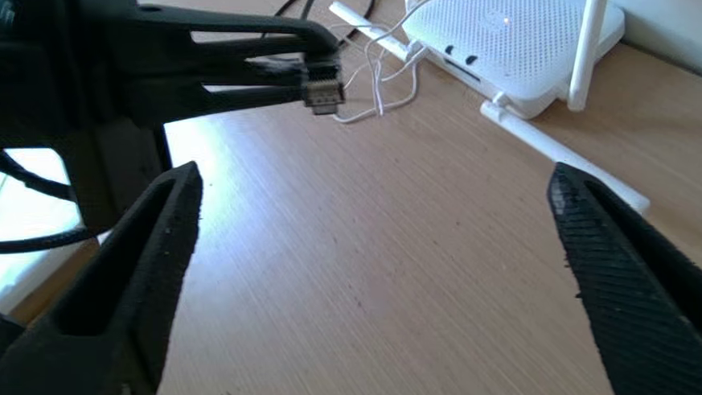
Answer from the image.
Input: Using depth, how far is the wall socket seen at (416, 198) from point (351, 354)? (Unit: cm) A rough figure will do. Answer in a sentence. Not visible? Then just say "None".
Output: None
Input: Tell me the distance between the camera and point (6, 72). (Unit: cm) A rough figure will do. Tell me briefly.
Output: Roughly 16 cm from the viewpoint.
